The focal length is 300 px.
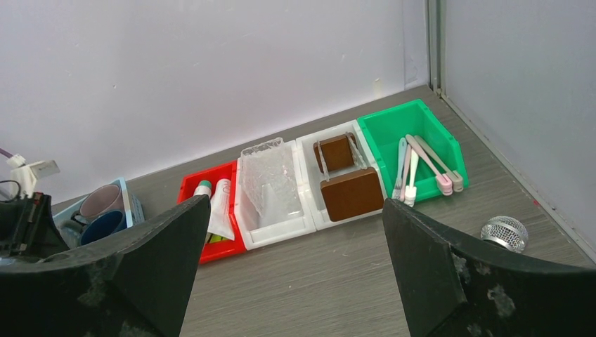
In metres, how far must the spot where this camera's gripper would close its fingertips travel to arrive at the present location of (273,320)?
0.344

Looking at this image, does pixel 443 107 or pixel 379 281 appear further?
pixel 443 107

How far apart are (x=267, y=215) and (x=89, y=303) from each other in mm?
508

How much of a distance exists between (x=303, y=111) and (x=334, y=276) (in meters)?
0.436

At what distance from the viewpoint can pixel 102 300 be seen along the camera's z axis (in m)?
0.071

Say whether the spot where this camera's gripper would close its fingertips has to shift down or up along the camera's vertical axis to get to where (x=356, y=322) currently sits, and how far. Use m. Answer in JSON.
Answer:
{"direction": "down", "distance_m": 0.182}

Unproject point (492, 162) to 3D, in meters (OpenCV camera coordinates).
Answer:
(0.323, -0.012, 0.505)

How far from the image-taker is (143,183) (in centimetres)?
79.6

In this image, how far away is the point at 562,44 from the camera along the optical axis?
355 mm

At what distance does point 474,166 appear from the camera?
0.509 metres

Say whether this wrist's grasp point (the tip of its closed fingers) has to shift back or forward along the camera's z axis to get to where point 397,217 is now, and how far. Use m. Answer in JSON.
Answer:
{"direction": "back", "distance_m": 0.021}

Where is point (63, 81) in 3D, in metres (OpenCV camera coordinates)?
(-0.521, -0.196, 0.664)

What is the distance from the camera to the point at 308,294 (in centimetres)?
44.0

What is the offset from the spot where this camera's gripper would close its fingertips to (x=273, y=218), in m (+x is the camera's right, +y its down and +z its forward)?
(-0.045, 0.074, 0.412)

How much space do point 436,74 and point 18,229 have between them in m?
0.839

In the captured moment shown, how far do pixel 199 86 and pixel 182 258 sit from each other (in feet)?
2.128

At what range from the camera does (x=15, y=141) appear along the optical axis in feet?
2.458

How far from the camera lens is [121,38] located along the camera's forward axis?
0.620m

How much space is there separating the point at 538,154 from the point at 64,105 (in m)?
0.944

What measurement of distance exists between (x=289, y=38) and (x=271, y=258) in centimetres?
45.2

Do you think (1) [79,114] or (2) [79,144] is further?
(2) [79,144]

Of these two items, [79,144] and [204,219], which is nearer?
[204,219]

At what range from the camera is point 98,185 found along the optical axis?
0.859 meters

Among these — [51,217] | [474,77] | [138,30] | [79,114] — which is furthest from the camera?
[79,114]

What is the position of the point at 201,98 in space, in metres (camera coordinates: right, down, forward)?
(-0.232, -0.168, 0.716)

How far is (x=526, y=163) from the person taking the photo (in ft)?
1.573

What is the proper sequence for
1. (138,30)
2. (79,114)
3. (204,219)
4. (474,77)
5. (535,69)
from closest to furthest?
(204,219) → (535,69) → (474,77) → (138,30) → (79,114)
